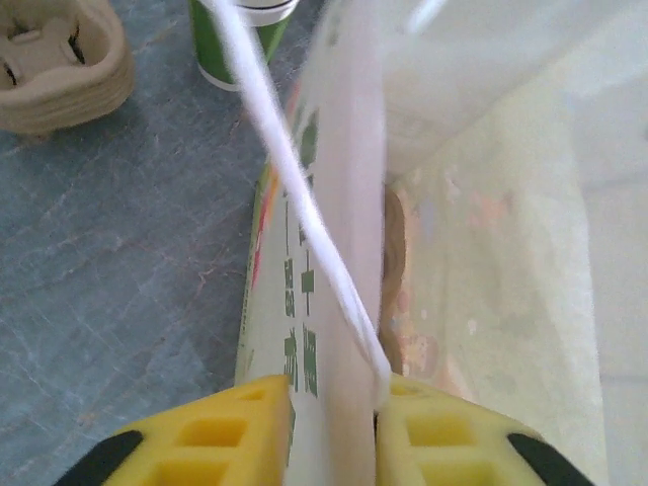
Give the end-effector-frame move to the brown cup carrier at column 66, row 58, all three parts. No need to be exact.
The fingertips need to go 186 millimeters left, 69 millimeters up and 241 millimeters forward.
